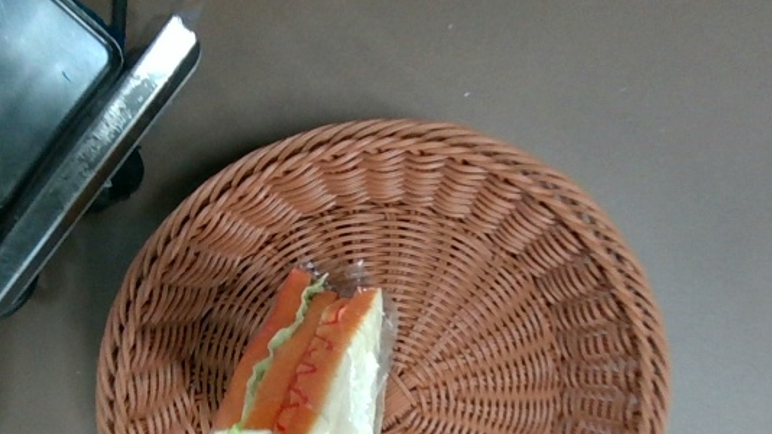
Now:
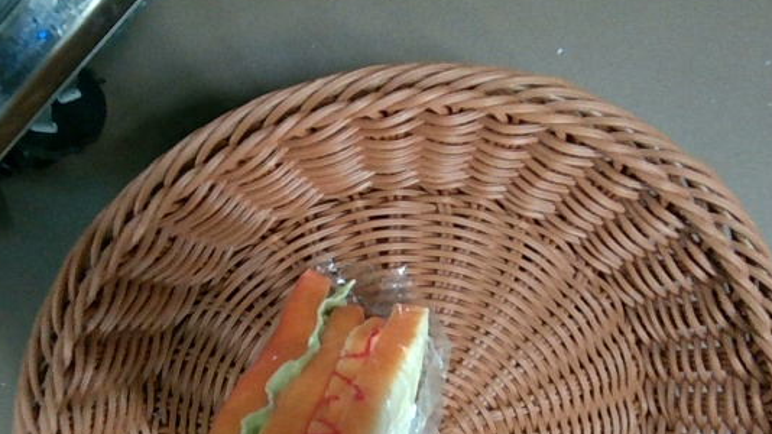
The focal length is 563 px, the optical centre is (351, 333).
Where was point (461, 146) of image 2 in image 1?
[394, 172]
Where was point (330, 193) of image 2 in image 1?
[306, 212]
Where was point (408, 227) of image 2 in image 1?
[365, 232]
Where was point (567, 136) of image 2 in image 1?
[463, 161]
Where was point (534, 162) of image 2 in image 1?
[446, 179]
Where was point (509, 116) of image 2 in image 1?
[421, 151]
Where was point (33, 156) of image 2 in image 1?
[94, 204]
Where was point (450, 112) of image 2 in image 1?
[379, 151]
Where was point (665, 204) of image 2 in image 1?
[538, 202]
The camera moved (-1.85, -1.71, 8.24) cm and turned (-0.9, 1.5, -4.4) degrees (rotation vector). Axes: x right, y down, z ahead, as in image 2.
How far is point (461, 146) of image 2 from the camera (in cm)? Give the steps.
In image 1: (394, 172)
Lens distortion: small
Without the rotation = (394, 172) rotated by (0.9, -1.5, 4.4) degrees = (392, 166)
Disparity in x = 392 − 461 = -69 px
Pixels from centre = 392 − 351 = 41 px
Depth = (focal length × move right − pixels from centre × move ahead) ÷ disparity = (563 × (-1.85) − 41 × 8.24) ÷ (-69) = (-1041.55 − 337.84) ÷ (-69) = -1379.39 ÷ (-69) = 20.0 cm
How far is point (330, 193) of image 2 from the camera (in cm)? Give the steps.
In image 1: (306, 212)
Lens distortion: small
Without the rotation = (306, 212) rotated by (0.9, -1.5, 4.4) degrees = (301, 199)
Disparity in x = 301 − 330 = -29 px
Pixels from centre = 301 − 351 = -50 px
Depth = (focal length × move right − pixels from centre × move ahead) ÷ disparity = (563 × (-1.85) − (-50) × 8.24) ÷ (-29) = (-1041.55 − (-412)) ÷ (-29) = -629.55 ÷ (-29) = 21.7 cm
